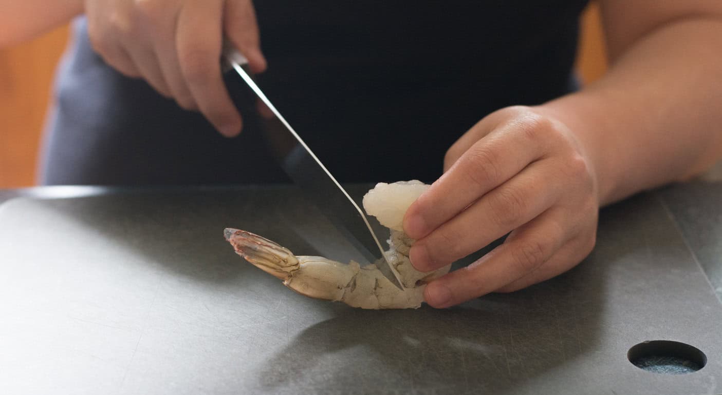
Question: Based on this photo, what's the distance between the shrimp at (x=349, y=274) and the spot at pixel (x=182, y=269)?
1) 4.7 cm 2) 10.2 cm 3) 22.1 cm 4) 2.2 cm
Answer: 2

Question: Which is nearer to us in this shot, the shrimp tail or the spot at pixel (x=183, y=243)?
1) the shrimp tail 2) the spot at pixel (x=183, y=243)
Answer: 1

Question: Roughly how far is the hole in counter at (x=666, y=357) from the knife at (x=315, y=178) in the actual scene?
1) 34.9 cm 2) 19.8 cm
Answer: 2

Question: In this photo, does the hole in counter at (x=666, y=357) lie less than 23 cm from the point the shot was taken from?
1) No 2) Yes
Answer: 1

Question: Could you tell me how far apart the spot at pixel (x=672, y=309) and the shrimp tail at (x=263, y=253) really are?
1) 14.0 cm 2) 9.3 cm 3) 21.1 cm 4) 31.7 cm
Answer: 3

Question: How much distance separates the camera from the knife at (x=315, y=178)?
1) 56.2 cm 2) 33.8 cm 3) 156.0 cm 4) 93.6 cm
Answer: 1

